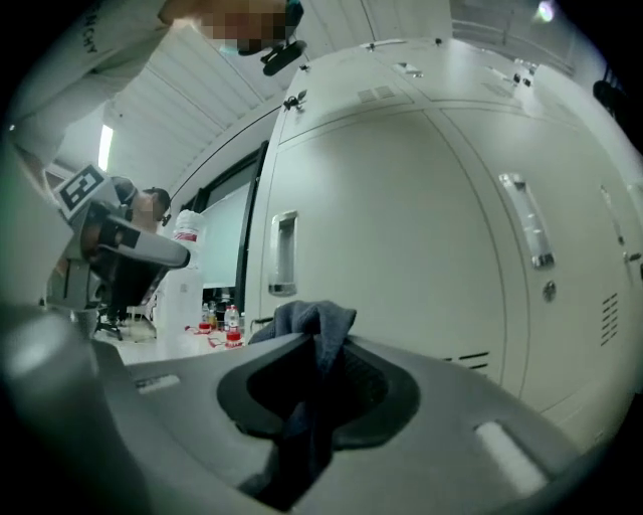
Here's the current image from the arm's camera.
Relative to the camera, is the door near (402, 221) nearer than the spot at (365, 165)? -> Yes
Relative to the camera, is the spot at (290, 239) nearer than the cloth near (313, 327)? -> No
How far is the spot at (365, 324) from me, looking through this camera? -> 13.1 centimetres
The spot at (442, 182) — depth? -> 12.8 centimetres
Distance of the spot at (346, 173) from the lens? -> 17.8 centimetres
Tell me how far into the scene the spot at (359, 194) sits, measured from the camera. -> 16.4 centimetres
